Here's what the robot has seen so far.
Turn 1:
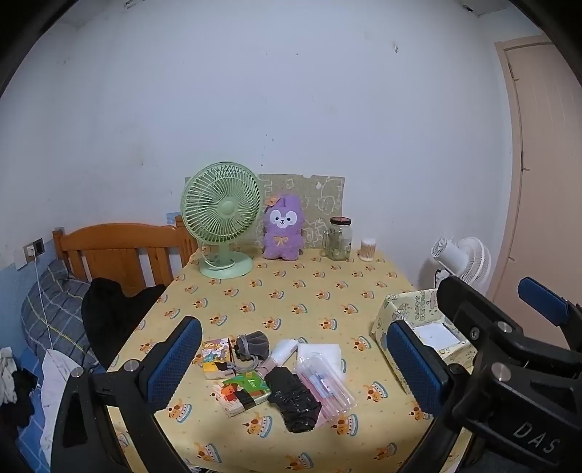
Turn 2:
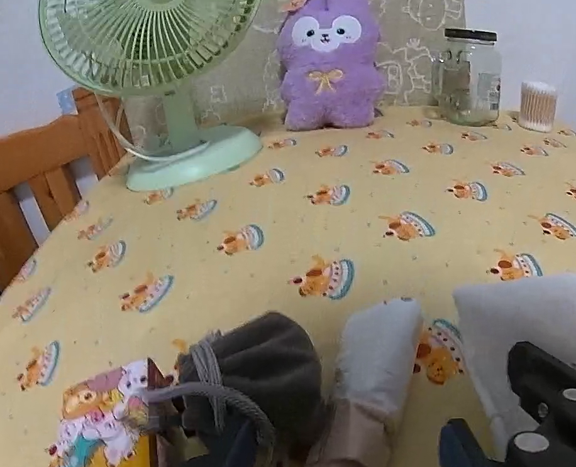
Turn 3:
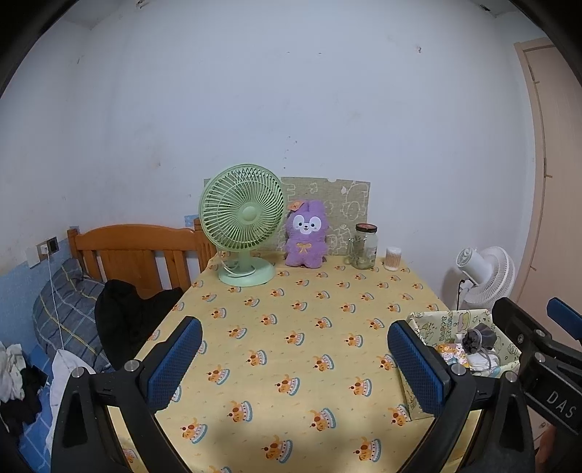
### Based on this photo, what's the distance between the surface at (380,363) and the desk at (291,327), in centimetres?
19.7

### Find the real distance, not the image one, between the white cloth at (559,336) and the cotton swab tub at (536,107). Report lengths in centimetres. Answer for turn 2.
50.3

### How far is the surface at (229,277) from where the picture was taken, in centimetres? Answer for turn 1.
63.2

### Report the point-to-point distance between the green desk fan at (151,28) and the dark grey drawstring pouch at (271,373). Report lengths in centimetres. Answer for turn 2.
31.8

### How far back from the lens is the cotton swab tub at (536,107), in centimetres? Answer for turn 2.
46.3

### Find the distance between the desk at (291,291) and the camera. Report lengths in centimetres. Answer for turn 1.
57.9

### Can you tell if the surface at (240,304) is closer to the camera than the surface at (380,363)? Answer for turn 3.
No.

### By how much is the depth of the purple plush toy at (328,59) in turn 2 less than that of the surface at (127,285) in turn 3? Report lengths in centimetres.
23.7

